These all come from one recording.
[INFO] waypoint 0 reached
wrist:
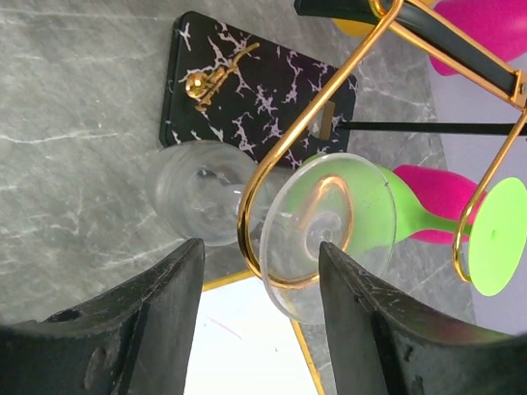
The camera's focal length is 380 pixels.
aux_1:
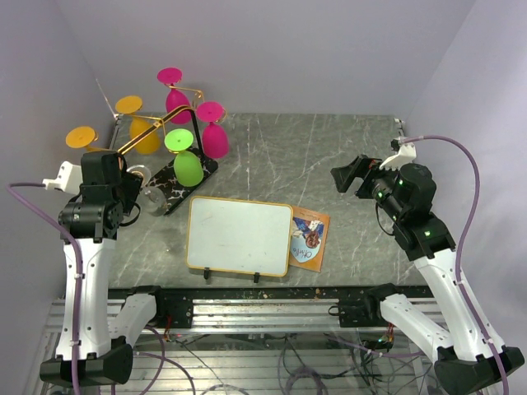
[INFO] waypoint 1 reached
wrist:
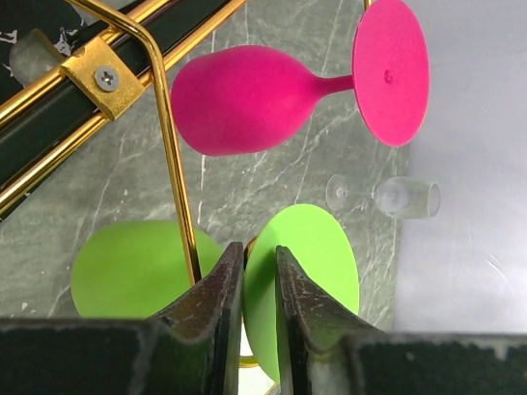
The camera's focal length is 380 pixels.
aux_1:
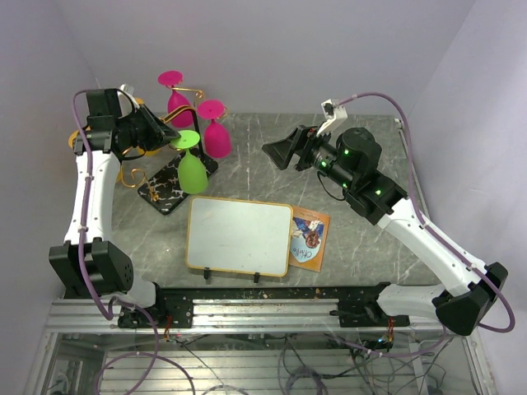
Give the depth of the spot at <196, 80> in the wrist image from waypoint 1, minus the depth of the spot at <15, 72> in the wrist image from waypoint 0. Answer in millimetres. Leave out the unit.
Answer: -51
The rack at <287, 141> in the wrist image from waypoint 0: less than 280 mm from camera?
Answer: Yes
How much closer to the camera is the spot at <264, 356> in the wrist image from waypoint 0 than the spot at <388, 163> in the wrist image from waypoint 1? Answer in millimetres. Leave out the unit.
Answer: 469
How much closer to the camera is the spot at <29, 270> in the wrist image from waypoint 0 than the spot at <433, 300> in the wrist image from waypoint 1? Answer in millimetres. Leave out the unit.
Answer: 543
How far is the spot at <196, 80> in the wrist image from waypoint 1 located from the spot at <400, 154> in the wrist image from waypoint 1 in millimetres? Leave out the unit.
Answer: 719
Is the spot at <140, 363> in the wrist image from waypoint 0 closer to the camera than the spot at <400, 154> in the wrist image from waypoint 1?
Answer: Yes
